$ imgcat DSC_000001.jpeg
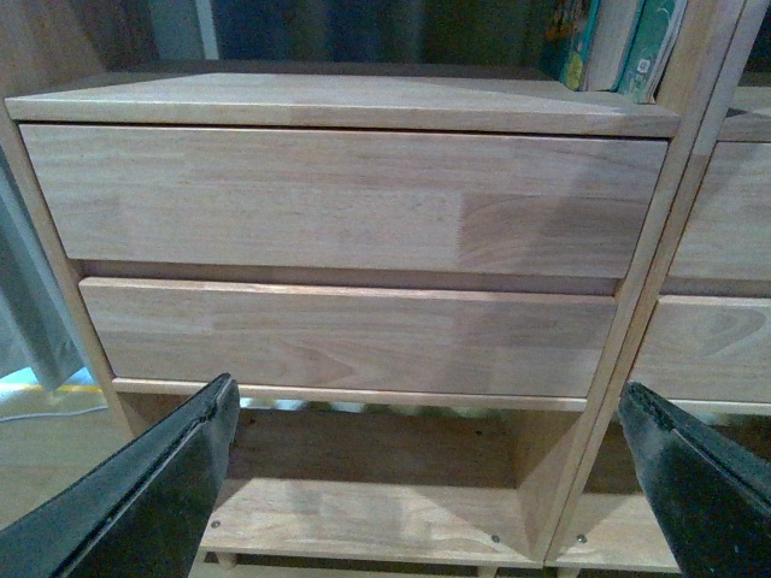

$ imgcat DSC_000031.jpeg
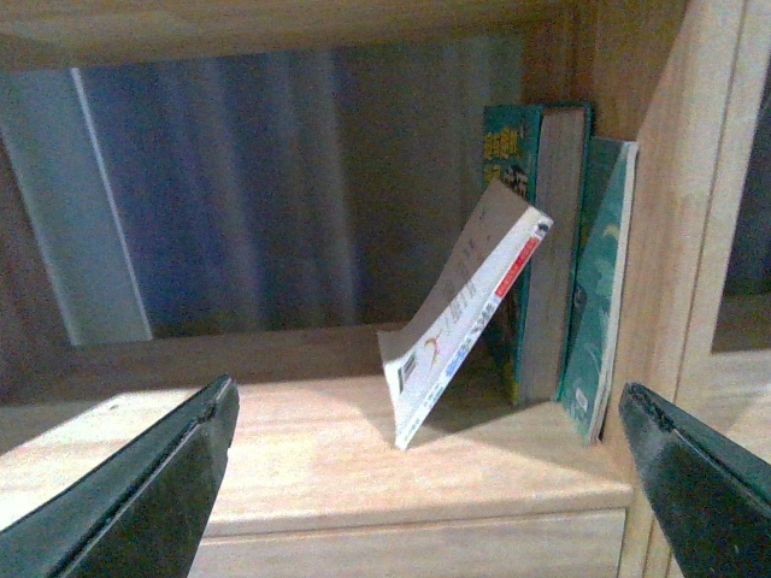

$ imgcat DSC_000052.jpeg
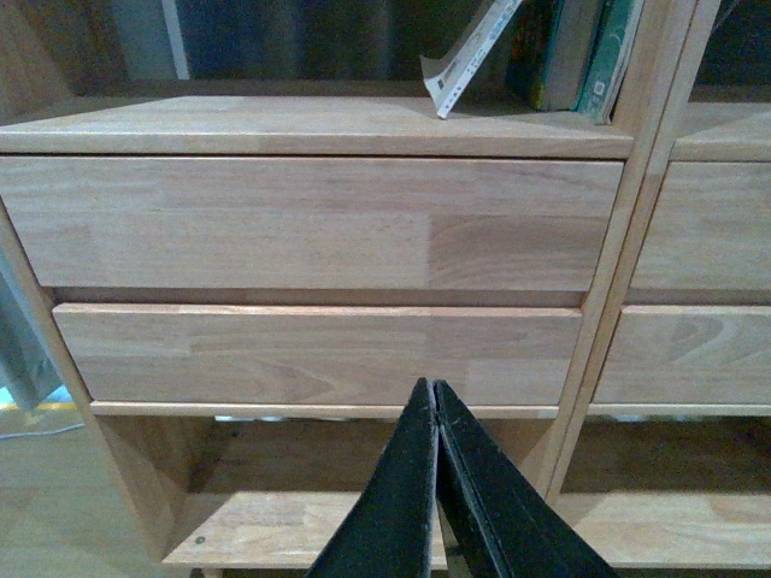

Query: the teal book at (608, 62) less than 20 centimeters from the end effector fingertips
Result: Nope
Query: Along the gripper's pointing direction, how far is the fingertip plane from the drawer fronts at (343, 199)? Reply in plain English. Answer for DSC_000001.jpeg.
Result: The forward distance from the fingertips along the gripper's pointing direction to the drawer fronts at (343, 199) is 33.3 centimeters.
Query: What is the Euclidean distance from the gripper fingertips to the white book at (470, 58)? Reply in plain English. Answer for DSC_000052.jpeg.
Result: From the fingertips, the distance to the white book at (470, 58) comes to 40.7 centimeters.
